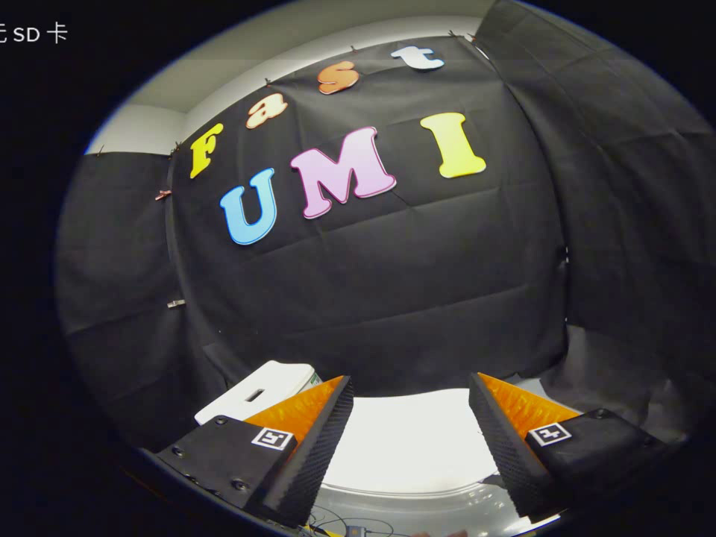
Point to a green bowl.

Not found

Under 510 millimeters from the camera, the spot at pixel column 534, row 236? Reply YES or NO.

NO

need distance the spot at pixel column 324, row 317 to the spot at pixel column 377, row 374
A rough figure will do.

395 millimeters

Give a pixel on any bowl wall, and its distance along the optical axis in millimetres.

Bowl wall not found

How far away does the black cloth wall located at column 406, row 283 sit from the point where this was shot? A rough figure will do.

891 millimeters

